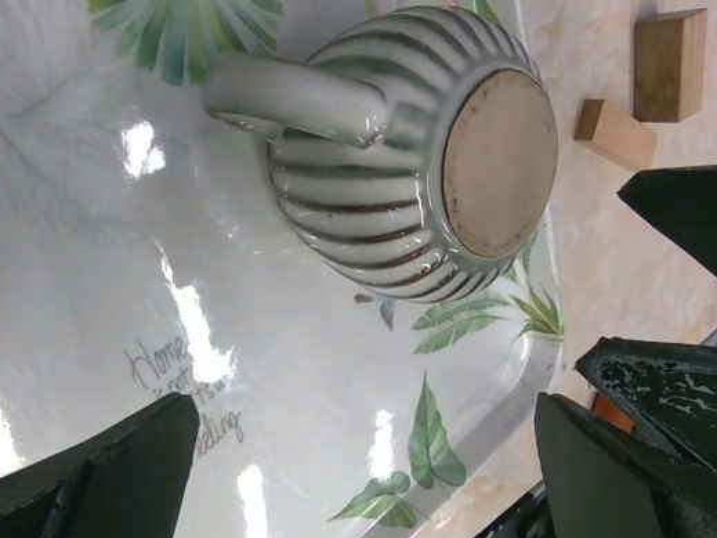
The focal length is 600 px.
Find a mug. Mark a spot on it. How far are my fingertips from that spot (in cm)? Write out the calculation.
Where the fingertips would meet: pixel (363, 409), depth ≈ 14.9 cm
Mug: pixel (404, 125), depth ≈ 17.3 cm
Forward = object depth − fingertip depth = 17.3 − 14.9 = 2.4 cm
Right of the fingertips ≈ 1.2 cm
Down from the fingertips ≈ -7.9 cm
Straight-line distance = √(forward² + right² + down²) = √(2.4² + 1.2² + (-7.9)²) = 8.3 cm
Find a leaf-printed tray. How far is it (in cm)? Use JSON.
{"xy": [123, 284], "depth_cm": 20.3}
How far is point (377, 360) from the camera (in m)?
0.291
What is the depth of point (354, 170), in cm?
18.0
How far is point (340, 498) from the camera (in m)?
0.302
